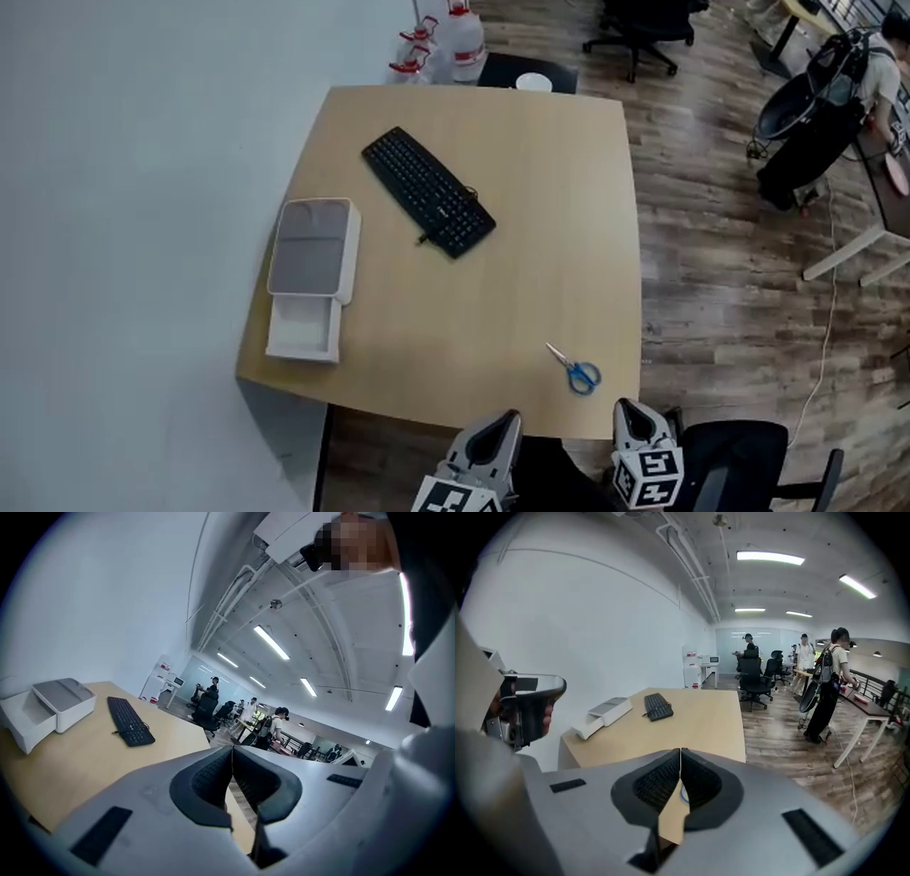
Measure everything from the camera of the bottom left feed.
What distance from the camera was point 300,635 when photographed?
93.14 inches

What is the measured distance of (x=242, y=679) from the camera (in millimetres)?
5222

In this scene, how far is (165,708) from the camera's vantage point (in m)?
2.738

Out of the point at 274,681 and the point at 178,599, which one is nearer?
the point at 178,599

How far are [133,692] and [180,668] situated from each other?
3.509 meters

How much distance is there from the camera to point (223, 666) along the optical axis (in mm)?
5026

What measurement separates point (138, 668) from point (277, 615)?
120.69 inches

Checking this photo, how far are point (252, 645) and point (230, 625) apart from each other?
1218 mm

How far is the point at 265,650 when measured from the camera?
3962 mm

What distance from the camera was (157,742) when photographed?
1.514ft

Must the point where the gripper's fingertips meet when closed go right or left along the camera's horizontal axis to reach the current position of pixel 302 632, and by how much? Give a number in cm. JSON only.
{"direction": "right", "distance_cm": 186.1}

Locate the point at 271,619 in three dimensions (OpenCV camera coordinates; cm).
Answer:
(112.8, -200.7, 240.5)

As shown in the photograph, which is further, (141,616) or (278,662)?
(278,662)

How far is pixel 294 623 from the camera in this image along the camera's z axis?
7.008 feet

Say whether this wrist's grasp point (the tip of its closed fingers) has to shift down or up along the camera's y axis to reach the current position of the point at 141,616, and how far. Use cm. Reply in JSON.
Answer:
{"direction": "up", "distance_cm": 69.6}

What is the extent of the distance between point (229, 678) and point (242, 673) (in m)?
0.733

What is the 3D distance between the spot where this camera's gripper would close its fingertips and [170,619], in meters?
1.686

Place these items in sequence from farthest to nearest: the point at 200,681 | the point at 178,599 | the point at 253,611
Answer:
the point at 200,681 → the point at 253,611 → the point at 178,599

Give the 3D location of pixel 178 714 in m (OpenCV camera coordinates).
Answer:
(-1.505, 0.588, 2.943)

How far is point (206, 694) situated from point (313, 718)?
4.596 meters

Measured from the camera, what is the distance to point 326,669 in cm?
275.1

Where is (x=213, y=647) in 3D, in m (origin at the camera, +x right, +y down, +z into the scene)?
(-0.754, -2.233, 4.838)

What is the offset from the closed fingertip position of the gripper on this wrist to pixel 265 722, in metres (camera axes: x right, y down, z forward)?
(0.629, 0.453, 1.703)

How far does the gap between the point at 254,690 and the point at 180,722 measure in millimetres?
4773

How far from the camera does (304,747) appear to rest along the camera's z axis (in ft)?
10.294

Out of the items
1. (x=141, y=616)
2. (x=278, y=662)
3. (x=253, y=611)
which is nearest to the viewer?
(x=141, y=616)

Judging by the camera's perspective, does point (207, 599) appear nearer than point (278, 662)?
Yes
